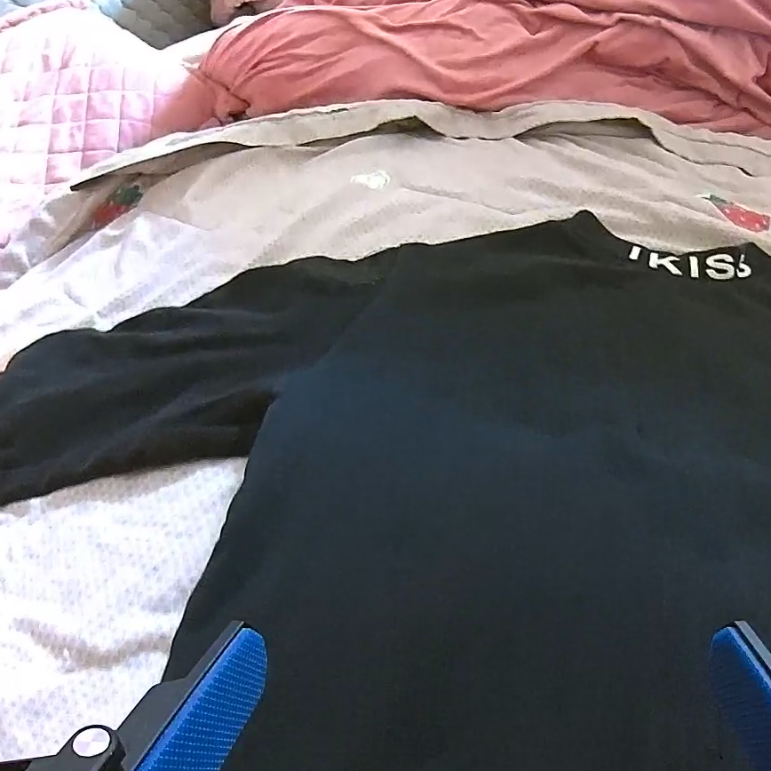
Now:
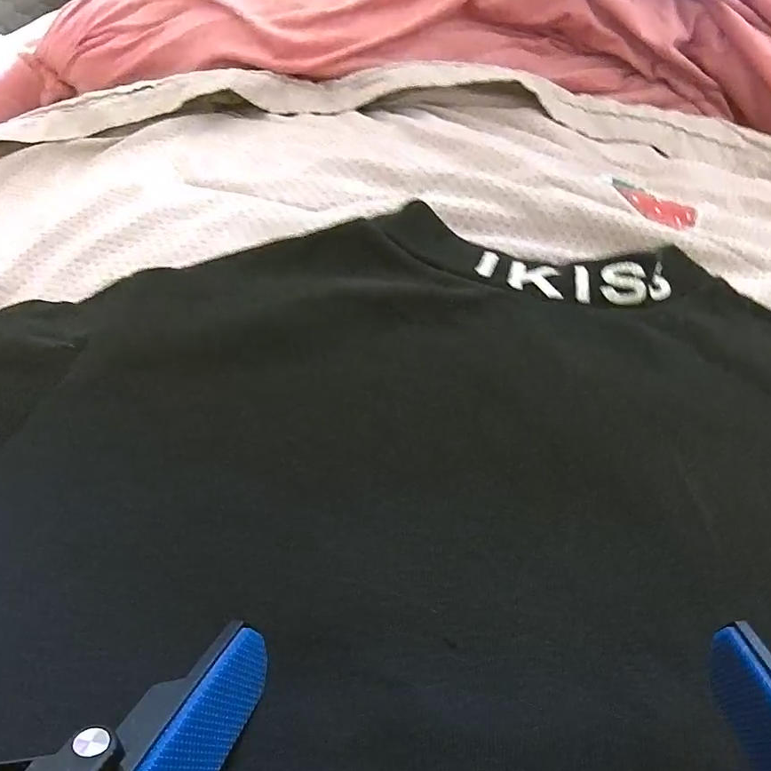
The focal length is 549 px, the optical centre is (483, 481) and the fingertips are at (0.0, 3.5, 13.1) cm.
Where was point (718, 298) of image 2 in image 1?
out of view
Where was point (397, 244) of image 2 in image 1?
[579, 237]
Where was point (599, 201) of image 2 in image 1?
[701, 212]
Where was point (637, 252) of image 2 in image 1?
[728, 247]
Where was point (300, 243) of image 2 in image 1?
[516, 233]
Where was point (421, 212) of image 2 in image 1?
[588, 218]
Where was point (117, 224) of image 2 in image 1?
[364, 212]
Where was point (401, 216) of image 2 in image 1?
[576, 219]
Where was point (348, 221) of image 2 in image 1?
[544, 221]
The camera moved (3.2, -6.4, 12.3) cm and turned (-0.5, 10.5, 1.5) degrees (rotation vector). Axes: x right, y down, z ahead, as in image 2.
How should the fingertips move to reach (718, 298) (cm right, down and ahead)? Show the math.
In image 1: out of view, so can't triangulate
Estimated depth: about 23.6 cm
Right of the camera: about 11.3 cm
Down from the camera: about -8.8 cm
Offset = (right, down, depth) - fingertips = (11.3, -8.8, 23.6) - (0.0, 3.5, 13.1) = (11.3, -12.3, 10.5) cm
Between the fingers? no
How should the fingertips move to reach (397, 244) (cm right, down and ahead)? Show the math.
In image 1: (579, 237)
Lens distortion: too large to triangulate
Estimated depth: about 21.0 cm
Right of the camera: about -3.6 cm
Down from the camera: about -9.8 cm
Offset = (right, down, depth) - fingertips = (-3.6, -9.8, 21.0) - (0.0, 3.5, 13.1) = (-3.6, -13.3, 7.9) cm
Between the fingers? no
